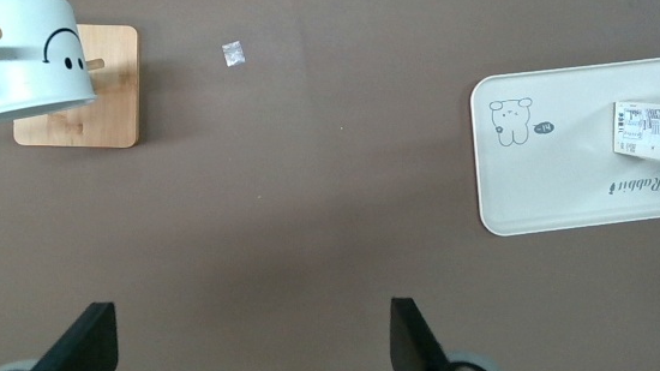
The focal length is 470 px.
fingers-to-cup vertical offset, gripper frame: 3.6 in up
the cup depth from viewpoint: 13.3 in
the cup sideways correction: 6.9 in to the left
